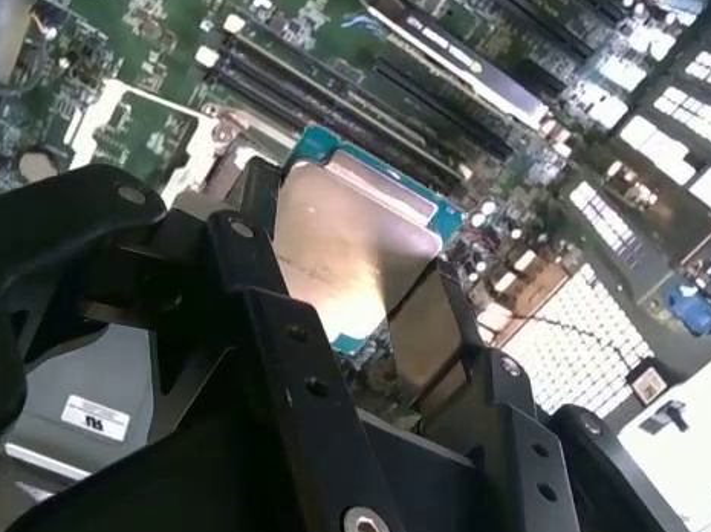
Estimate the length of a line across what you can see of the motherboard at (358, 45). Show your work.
Real size ~ 30.7 cm
Edge pixels: (26, 45), (629, 45)
Apparent size = 629 - 26 = 603 px
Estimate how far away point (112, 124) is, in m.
0.327
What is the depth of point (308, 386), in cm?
8.0
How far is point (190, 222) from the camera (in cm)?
11.5
